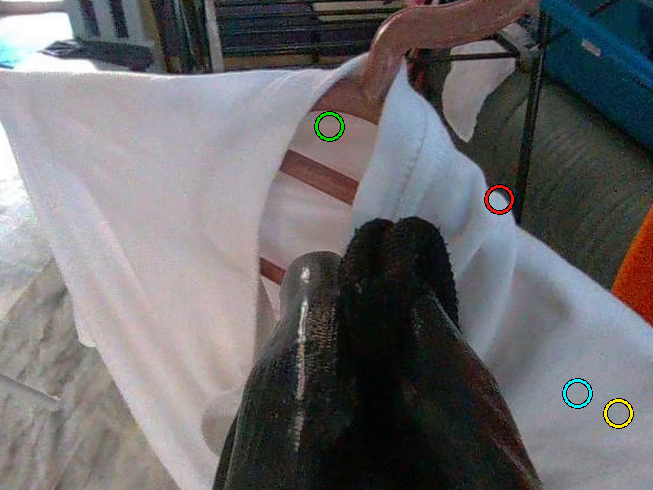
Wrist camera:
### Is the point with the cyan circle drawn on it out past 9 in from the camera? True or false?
False

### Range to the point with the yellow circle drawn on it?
4.1 in

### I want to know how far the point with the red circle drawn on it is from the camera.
4.0 in

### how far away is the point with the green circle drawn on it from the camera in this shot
4.2 in

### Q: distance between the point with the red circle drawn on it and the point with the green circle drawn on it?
1.7 in

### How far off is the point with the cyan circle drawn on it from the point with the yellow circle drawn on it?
0.4 in

